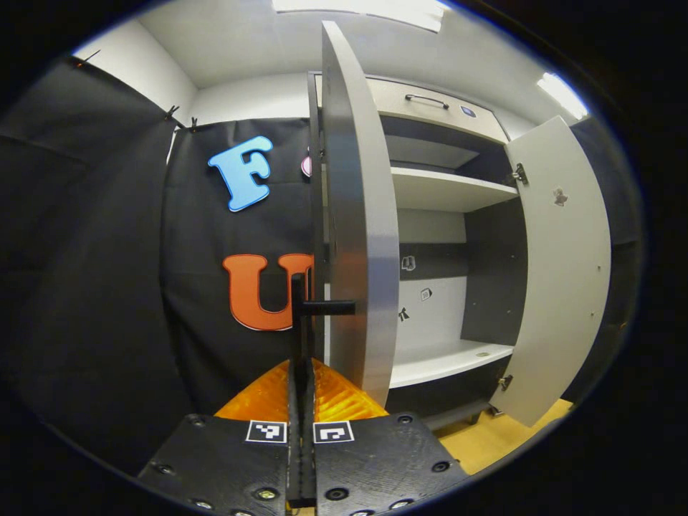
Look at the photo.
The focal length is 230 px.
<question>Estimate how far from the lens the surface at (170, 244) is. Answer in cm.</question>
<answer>63.4</answer>
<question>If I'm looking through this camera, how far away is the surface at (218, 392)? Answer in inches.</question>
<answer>25.2</answer>
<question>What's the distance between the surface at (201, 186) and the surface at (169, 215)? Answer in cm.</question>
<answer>16.9</answer>
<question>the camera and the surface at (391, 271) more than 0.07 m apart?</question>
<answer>yes</answer>
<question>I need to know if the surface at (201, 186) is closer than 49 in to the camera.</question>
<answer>yes</answer>
